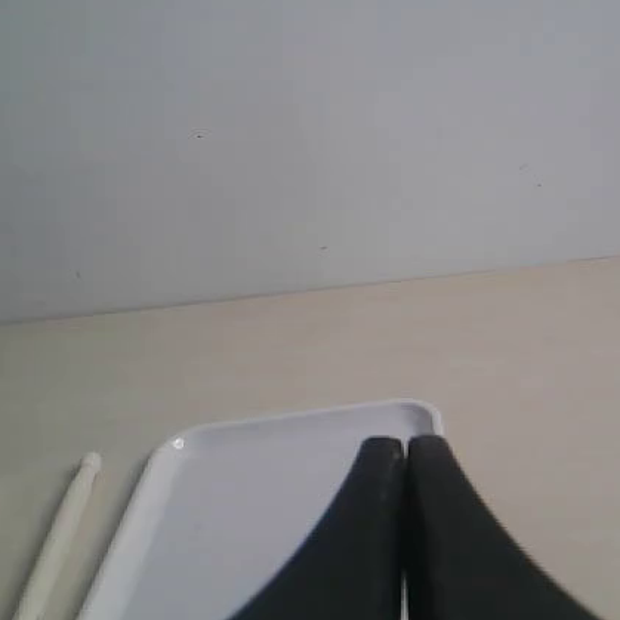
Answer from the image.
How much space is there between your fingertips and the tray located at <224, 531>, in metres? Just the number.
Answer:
0.33
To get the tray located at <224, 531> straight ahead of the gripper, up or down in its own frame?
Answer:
down
